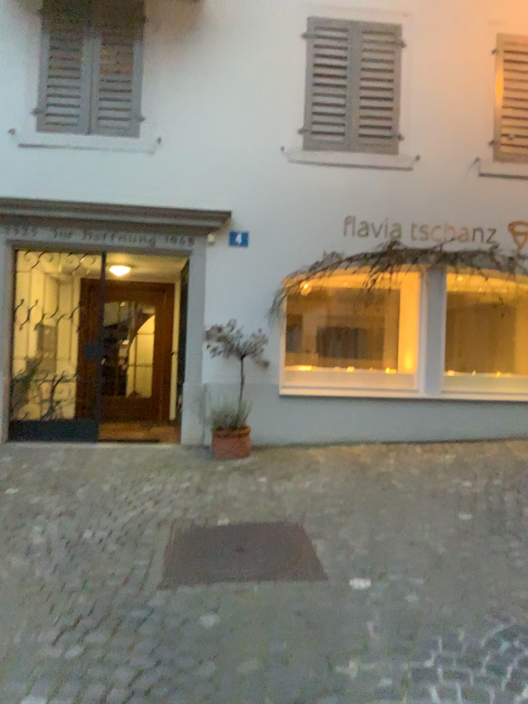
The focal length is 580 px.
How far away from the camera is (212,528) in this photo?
374 centimetres

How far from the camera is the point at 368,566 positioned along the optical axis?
3133mm

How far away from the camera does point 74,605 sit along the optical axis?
2.73 metres

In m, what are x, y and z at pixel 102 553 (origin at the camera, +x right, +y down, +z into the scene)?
(-0.93, 1.20, 3.34)

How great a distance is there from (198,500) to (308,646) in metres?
2.07

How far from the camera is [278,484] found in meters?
4.72

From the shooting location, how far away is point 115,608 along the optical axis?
2.69m

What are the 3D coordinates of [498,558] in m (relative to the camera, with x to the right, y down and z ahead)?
(1.31, 1.20, 3.25)

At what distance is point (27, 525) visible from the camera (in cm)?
378

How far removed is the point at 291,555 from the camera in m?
3.30

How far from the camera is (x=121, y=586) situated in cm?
292

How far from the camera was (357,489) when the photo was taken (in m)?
4.55

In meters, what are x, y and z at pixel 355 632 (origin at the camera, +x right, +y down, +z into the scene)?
(0.39, 1.22, 2.46)

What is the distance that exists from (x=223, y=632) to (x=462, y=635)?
101 centimetres
